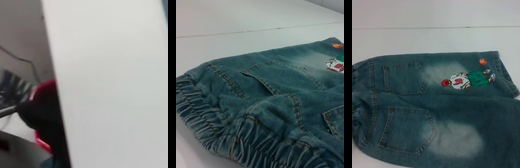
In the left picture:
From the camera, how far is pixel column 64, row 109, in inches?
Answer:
10.8 in
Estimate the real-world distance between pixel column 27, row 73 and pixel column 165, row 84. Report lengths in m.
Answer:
0.524 m
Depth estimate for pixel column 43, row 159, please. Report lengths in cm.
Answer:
69.5 cm
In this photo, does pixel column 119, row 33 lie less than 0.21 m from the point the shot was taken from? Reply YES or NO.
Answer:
NO
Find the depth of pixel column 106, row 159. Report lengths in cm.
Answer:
25.4 cm
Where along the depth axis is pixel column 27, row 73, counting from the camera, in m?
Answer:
0.760 m
